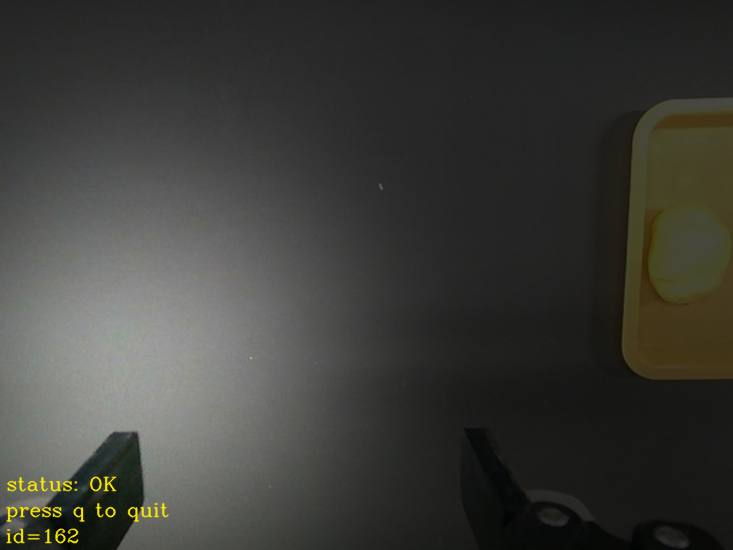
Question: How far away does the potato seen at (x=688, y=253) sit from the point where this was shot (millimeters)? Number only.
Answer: 500

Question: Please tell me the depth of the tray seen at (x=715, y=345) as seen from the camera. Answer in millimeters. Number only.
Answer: 567

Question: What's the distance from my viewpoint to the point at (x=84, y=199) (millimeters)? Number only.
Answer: 539

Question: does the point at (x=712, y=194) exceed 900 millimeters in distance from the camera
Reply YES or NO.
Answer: NO.

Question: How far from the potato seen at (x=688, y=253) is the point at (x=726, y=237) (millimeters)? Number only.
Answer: 39

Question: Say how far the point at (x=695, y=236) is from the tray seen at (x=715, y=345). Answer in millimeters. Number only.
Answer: 139

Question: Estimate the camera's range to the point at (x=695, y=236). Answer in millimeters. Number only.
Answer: 497

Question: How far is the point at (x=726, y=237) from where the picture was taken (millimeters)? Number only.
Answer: 504

